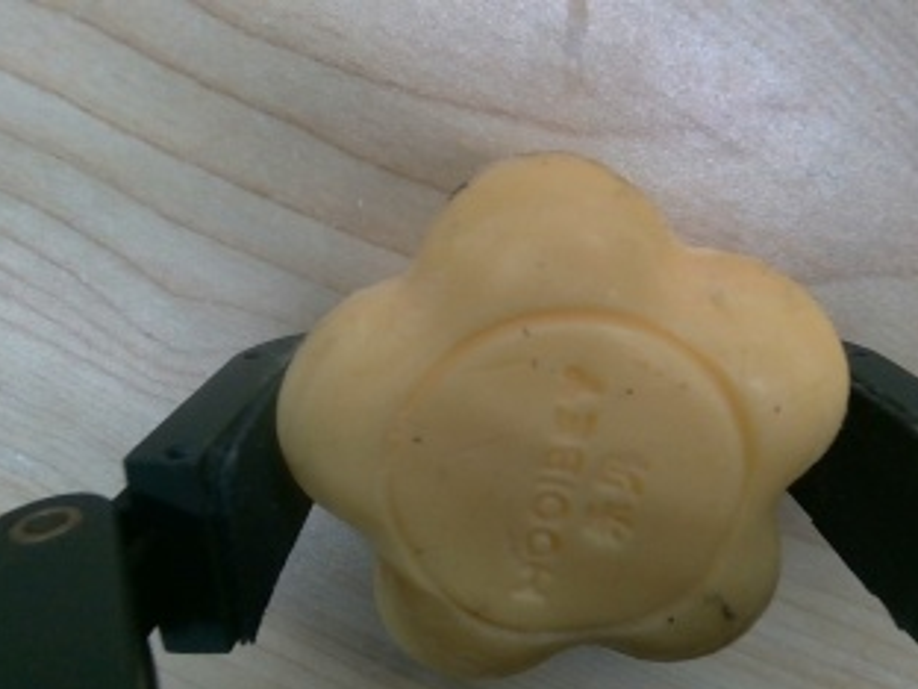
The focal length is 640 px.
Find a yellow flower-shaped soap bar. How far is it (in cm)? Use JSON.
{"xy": [560, 413], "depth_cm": 5.8}
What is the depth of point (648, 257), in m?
0.057
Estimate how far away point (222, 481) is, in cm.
6.2
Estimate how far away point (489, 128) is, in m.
0.090
